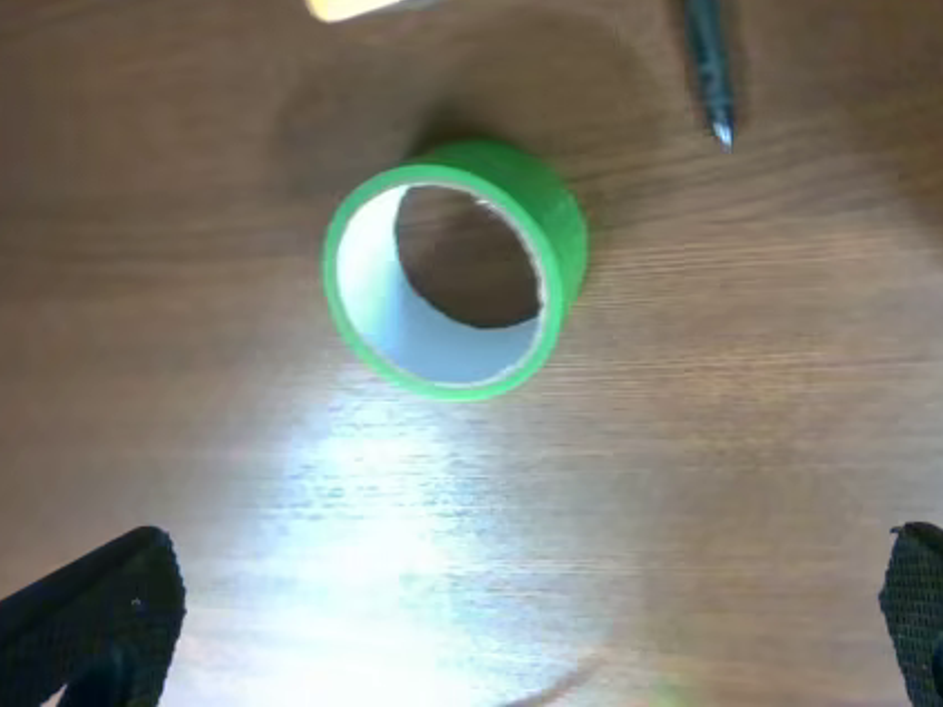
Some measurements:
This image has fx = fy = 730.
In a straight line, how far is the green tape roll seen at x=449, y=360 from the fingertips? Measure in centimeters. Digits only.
19.6

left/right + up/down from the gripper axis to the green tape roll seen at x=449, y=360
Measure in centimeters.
left 3.8, down 7.3

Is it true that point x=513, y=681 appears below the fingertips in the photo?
yes

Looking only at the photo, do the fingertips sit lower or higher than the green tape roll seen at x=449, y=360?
lower

